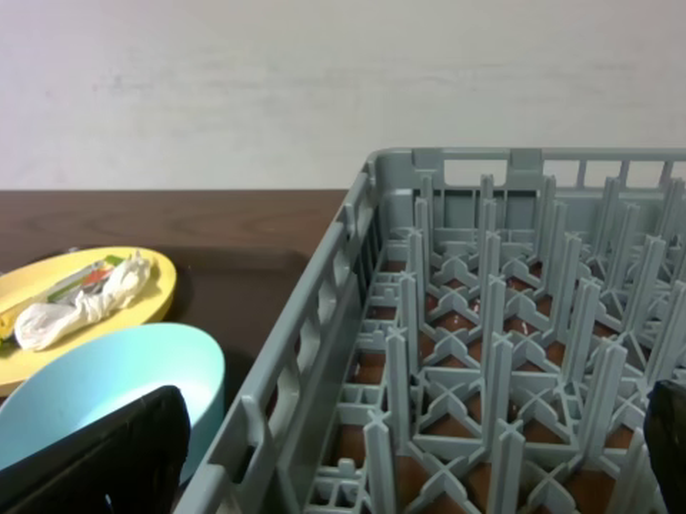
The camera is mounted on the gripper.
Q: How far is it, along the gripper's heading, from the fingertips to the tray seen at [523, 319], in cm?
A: Roughly 24.9 centimeters
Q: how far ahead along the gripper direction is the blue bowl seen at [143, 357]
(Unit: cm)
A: Roughly 18.0 centimeters
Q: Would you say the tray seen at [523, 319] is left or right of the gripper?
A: Right
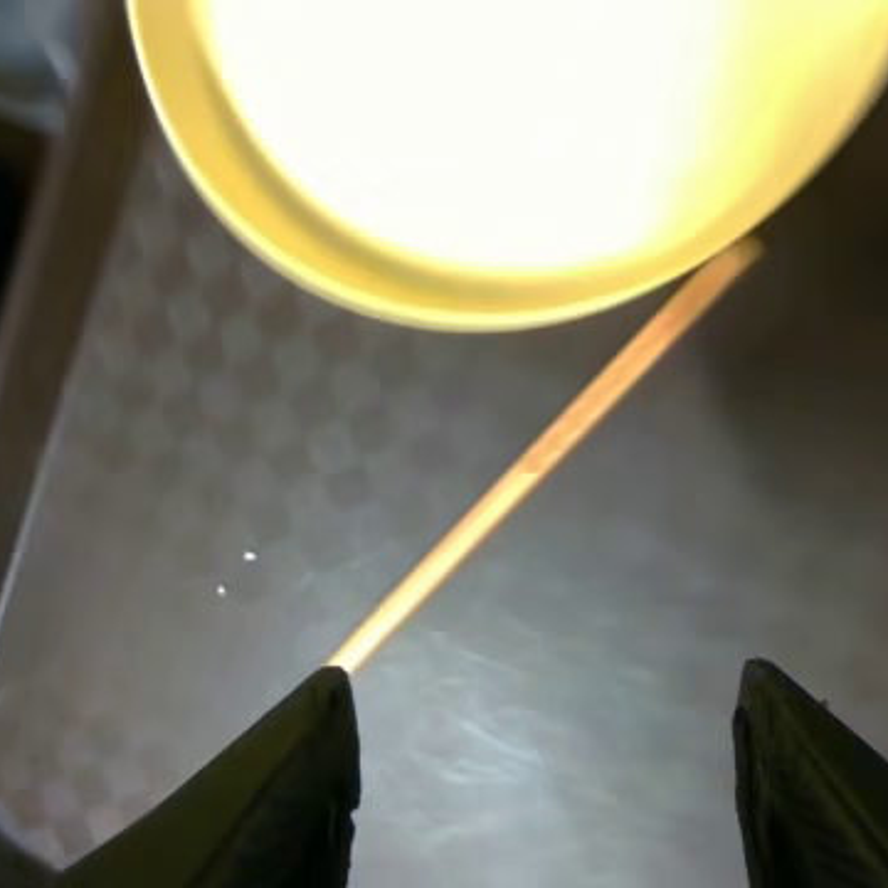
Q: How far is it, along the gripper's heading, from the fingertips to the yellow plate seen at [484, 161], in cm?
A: Roughly 13.9 centimeters
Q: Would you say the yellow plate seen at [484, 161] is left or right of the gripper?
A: Left
